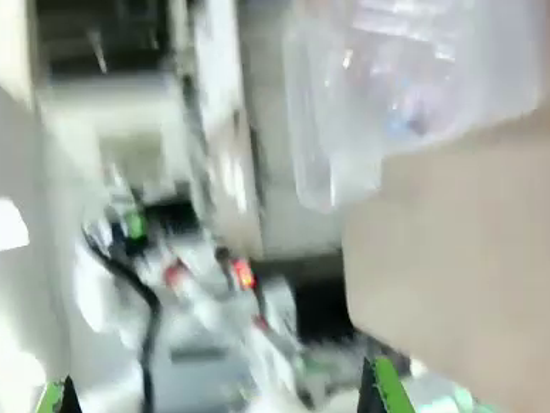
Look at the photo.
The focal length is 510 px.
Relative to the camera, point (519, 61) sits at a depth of five hundred twenty-seven millimetres.
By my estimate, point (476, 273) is six hundred forty-six millimetres from the camera.
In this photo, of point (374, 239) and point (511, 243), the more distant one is point (374, 239).
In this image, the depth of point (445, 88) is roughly six hundred twenty-nine millimetres.
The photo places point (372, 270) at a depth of nine hundred ninety-nine millimetres.
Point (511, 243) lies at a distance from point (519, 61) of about two hundred eleven millimetres.
